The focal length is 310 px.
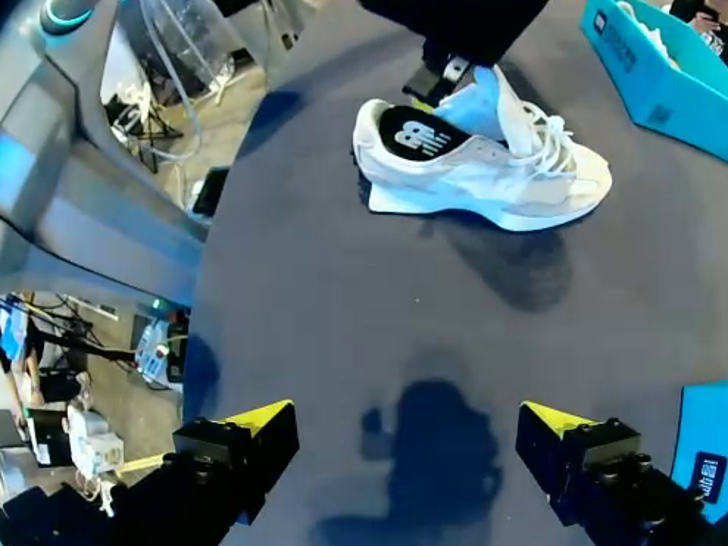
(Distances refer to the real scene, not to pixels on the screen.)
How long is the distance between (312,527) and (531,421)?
0.324 m

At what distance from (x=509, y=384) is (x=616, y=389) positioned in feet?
0.427

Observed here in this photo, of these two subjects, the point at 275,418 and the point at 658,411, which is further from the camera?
the point at 658,411

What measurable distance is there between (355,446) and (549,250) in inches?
11.72

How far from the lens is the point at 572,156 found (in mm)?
246

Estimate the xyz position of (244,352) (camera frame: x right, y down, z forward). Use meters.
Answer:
(-0.146, 0.092, 0.346)

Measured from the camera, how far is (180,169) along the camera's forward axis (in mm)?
1703

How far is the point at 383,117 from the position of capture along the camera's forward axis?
27.5cm

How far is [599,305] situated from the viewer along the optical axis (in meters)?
0.263

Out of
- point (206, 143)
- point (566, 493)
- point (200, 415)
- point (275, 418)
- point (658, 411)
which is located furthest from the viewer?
point (206, 143)

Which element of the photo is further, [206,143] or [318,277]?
[206,143]

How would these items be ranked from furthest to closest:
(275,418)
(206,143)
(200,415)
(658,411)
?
(206,143) > (200,415) > (658,411) > (275,418)

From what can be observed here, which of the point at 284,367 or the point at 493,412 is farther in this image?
the point at 284,367

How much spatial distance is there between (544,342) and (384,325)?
0.168 meters

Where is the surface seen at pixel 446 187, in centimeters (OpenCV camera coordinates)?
(7.7, -8.3, 28.1)

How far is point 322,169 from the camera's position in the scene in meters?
0.398

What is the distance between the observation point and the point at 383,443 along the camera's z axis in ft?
0.915

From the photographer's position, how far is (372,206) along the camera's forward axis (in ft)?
1.149

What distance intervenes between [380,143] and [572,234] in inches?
9.29

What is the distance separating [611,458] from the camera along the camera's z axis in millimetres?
49

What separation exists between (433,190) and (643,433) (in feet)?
1.199

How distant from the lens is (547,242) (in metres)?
0.299

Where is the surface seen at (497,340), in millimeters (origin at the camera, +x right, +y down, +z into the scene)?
(133, 67, 283)
